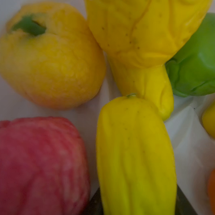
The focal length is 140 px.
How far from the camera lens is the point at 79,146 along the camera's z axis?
0.266ft

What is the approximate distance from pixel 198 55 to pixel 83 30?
8.3 cm

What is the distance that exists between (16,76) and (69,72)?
28 mm

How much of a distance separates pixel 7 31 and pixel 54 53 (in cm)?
3.0

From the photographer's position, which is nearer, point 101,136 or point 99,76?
point 101,136

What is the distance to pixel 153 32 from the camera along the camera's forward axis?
57 mm

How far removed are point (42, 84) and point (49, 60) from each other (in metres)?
0.014

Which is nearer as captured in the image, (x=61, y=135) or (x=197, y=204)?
(x=61, y=135)

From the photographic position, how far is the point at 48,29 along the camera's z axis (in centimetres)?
8.6

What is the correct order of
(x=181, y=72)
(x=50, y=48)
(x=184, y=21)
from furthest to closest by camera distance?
1. (x=181, y=72)
2. (x=50, y=48)
3. (x=184, y=21)

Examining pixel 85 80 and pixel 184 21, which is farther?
pixel 85 80

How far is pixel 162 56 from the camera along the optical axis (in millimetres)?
69

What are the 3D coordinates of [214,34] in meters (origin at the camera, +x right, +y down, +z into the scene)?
(0.081, -0.053, 0.088)

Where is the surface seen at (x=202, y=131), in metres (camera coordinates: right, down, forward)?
(0.105, 0.025, 0.132)

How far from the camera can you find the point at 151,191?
6.0 cm

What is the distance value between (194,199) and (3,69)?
0.560ft

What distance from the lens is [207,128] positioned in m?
0.125

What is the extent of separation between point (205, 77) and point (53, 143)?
11.2 centimetres

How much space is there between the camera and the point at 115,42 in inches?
2.79

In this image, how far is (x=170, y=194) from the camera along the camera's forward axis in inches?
2.41

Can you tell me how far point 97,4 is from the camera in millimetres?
64

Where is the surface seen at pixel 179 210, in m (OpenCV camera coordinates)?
(0.035, 0.048, 0.061)

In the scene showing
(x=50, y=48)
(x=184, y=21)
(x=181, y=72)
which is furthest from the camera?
(x=181, y=72)
